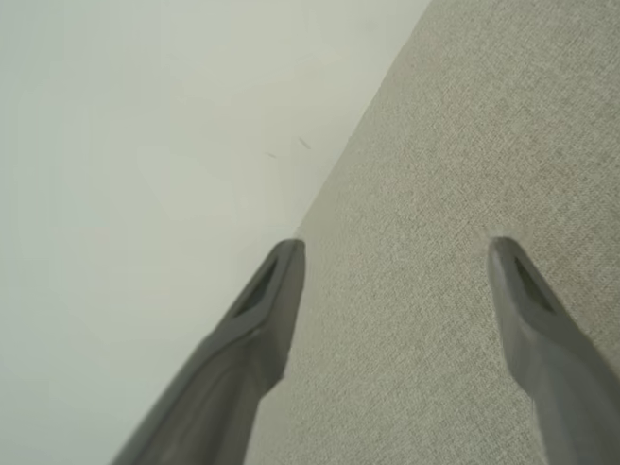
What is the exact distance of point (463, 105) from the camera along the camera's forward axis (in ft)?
0.785

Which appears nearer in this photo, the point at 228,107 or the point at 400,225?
the point at 400,225

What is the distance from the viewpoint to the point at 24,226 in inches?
28.49

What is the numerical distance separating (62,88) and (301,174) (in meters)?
0.295

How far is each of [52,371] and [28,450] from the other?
0.285m

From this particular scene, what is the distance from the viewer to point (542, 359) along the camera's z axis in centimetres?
7.0

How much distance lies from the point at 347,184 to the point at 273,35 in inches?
10.49

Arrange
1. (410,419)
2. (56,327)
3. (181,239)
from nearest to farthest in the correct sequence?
(410,419) < (181,239) < (56,327)

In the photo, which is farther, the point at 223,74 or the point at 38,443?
the point at 38,443

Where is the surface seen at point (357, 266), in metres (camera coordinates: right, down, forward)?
(0.030, 0.021, 0.298)

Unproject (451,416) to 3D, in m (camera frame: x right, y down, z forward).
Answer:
(0.057, 0.076, 0.188)

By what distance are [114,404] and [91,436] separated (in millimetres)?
122

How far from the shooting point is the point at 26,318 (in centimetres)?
83.9

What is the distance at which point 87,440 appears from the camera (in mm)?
1067

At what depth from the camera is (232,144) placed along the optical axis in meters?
0.640

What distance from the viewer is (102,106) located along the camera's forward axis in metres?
0.608

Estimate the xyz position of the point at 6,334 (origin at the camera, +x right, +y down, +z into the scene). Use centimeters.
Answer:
(-48.3, 16.2, 86.3)

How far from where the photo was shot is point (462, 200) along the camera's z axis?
214mm

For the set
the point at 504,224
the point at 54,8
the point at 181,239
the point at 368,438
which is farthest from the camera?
the point at 181,239

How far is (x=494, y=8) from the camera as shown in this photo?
241 mm

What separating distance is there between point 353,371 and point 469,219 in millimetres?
114

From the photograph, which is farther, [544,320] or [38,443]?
[38,443]

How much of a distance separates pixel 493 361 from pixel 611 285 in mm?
57
